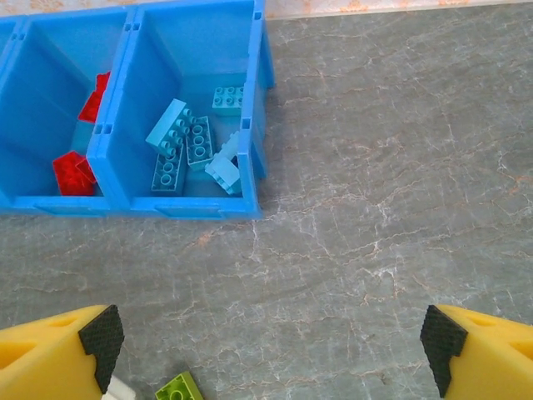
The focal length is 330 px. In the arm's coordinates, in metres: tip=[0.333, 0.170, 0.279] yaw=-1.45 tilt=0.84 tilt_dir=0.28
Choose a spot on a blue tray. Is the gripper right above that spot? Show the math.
Blue tray: pixel (165, 52)
Where the gripper would land: (315, 324)
Error right in the picture: about -0.172 m
Error up in the picture: about 0.330 m
Picture right, in the arm's axes = (cos(yaw), sin(yaw)) = (cos(-1.45), sin(-1.45)) = (0.121, -0.993)
Picture up, in the arm's axes = (-sin(yaw), cos(yaw)) = (0.993, 0.121)
Move = error right * picture right + error up * picture up = -0.172 * (0.121, -0.993) + 0.330 * (0.993, 0.121) = (0.307, 0.211) m
Goal = tip + move = (0.333, 0.170) + (0.307, 0.211) = (0.640, 0.381) m
Length of the move = sqrt(0.307^2 + 0.211^2) = 0.373 m
Lined up (within 0.02 m)? 0.373 >= 0.02, so no
